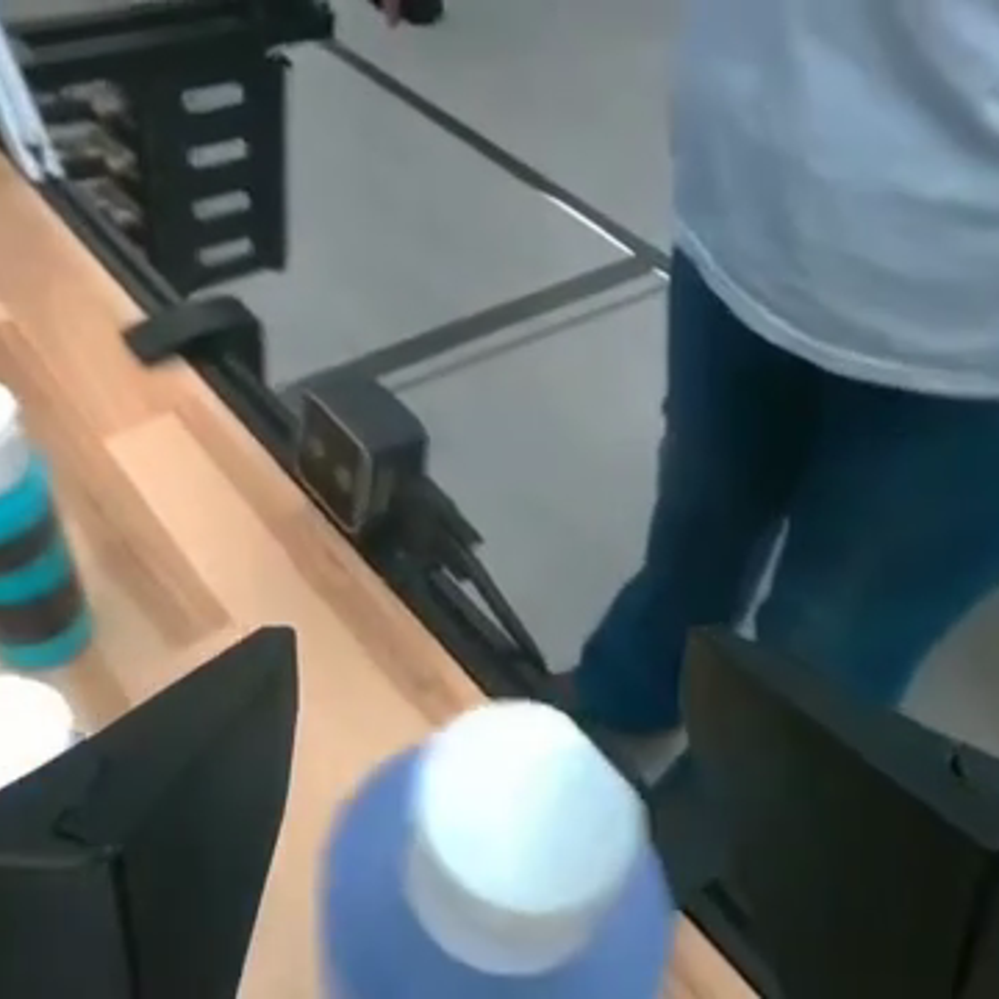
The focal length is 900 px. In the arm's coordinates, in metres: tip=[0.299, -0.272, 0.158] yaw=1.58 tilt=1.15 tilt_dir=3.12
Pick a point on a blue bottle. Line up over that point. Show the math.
Blue bottle: pixel (489, 861)
Where the gripper would land: below the image
Error right in the image ≈ -0.002 m
Error up in the image ≈ -0.019 m, ignoring height (the point only appears above the landing spot because of the viewpoint)
Image right, in the arm's axes = (cos(yaw), sin(yaw)) = (cos(1.58), sin(1.58)) = (-0.009, 1.000)
Image up, in the arm's axes = (-sin(yaw), cos(yaw)) = (-1.000, -0.009)
Move = error right * image right + error up * image up = -0.002 * (-0.009, 1.000) + (-0.019) * (-1.000, -0.009) = (0.019, -0.002) m
New position = tip + move = (0.299, -0.272) + (0.019, -0.002) = (0.318, -0.274) m
Length of the move = sqrt(0.019^2 + (-0.002)^2) = 0.019 m
Lined up already (within 0.02 m)? 0.019 < 0.02, so yes
